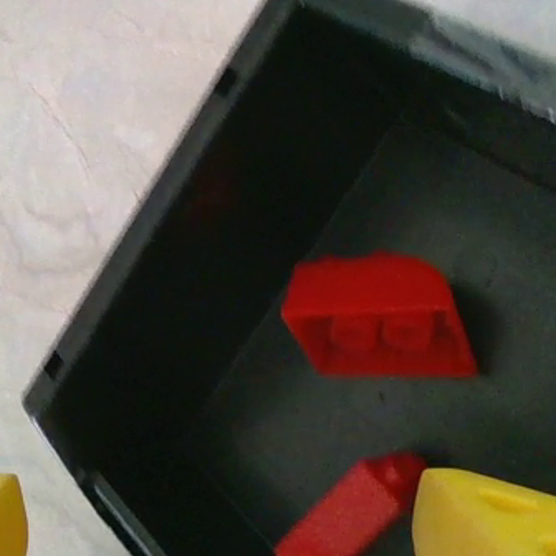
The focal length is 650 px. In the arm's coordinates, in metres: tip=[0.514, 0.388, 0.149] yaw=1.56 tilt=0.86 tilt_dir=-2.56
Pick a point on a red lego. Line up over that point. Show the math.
Red lego: at (374, 315)
Going straight down, the gripper lands at: (445, 452)
Offset right in the picture ≈ -0.005 m
Offset up in the picture ≈ 0.037 m
Picture right, in the arm's axes = (cos(yaw), sin(yaw)) = (cos(1.56), sin(1.56)) = (0.011, 1.000)
Picture up, in the arm's axes = (-sin(yaw), cos(yaw)) = (-1.000, 0.011)
Move = offset right × picture right + offset up × picture up = -0.005 × (0.011, 1.000) + 0.037 × (-1.000, 0.011) = (-0.037, -0.005) m
New position = tip + move = (0.514, 0.388) + (-0.037, -0.005) = (0.477, 0.383) m
Length of the move = √((-0.037)² + (-0.005)²) = 0.037 m
Lined up already (within 0.02 m)? 0.037 ≥ 0.02, so no
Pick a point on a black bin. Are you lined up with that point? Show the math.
Black bin: at (364, 124)
Going straight down, the gripper lands at: (445, 452)
Offset right in the picture ≈ -0.010 m
Offset up in the picture ≈ 0.100 m
Picture right, in the arm's axes = (cos(yaw), sin(yaw)) = (cos(1.56), sin(1.56)) = (0.011, 1.000)
Picture up, in the arm's axes = (-sin(yaw), cos(yaw)) = (-1.000, 0.011)
Move = offset right × picture right + offset up × picture up = -0.010 × (0.011, 1.000) + 0.100 × (-1.000, 0.011) = (-0.100, -0.009) m
New position = tip + move = (0.514, 0.388) + (-0.100, -0.009) = (0.414, 0.379) m
Length of the move = √((-0.100)² + (-0.009)²) = 0.100 m
Lined up (within 0.02 m)? 0.100 ≥ 0.02, so no
